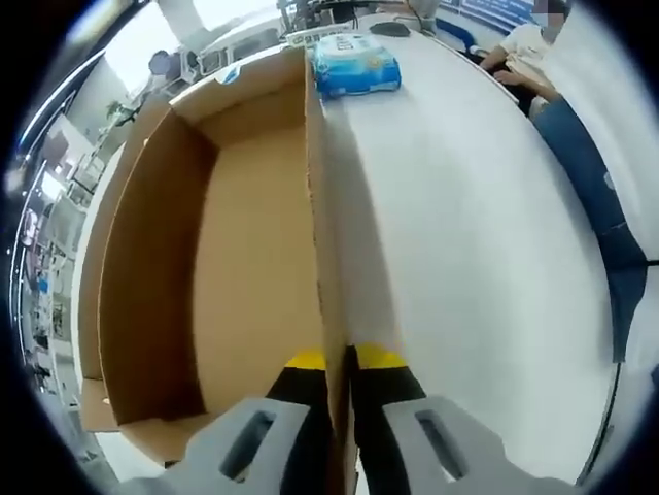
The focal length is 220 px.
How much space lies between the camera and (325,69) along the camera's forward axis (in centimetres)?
17.4

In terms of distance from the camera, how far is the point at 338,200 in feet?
0.548

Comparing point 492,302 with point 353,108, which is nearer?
point 492,302

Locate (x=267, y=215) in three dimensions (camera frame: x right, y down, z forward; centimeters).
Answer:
(-6.1, -3.0, 17.0)

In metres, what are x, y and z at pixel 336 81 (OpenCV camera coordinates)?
(-0.006, -0.188, 0.188)

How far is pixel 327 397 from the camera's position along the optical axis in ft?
0.206

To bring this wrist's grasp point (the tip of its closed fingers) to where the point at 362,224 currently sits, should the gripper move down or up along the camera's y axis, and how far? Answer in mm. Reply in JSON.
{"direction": "up", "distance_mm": 70}

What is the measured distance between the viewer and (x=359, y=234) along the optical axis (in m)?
0.155

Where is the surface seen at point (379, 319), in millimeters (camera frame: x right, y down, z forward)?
(24, 43, 134)

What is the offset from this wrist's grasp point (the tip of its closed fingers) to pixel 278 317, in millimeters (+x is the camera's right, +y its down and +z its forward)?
(-41, -5, 17)

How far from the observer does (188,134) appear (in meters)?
0.171

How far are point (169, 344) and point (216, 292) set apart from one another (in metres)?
0.066

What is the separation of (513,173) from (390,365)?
0.675 ft

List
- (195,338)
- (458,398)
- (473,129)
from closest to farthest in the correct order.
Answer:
1. (458,398)
2. (195,338)
3. (473,129)

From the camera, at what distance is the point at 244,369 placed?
13.2 centimetres

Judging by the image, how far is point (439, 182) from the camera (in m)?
0.160

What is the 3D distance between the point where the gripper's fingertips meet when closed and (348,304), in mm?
23

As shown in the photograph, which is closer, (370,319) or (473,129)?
(370,319)

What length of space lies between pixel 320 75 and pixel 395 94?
94 mm

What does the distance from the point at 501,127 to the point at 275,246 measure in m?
0.283

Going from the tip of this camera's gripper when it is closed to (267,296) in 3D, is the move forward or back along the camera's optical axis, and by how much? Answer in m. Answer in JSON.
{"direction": "forward", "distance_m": 0.023}

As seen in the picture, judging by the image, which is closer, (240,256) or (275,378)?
(275,378)

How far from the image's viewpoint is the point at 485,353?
0.114 meters

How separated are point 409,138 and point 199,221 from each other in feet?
0.719

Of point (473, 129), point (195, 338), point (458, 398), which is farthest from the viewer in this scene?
point (473, 129)

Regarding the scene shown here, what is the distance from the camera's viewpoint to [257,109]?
181 millimetres

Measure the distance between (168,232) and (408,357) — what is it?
0.214 m
